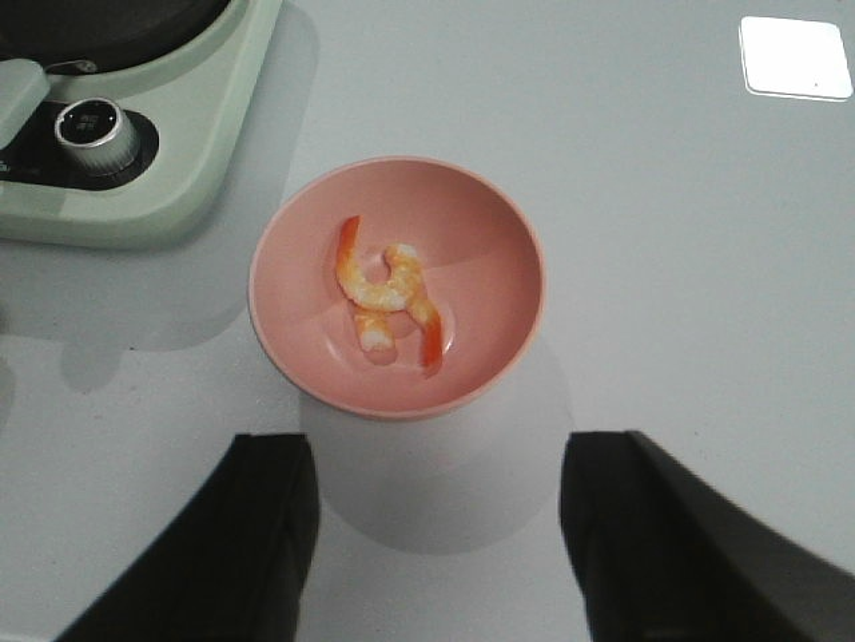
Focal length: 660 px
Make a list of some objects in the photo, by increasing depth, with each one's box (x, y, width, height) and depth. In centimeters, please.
pink bowl: [248, 156, 296, 263], 33.7 cm
shrimp: [335, 217, 107, 151], 33.8 cm

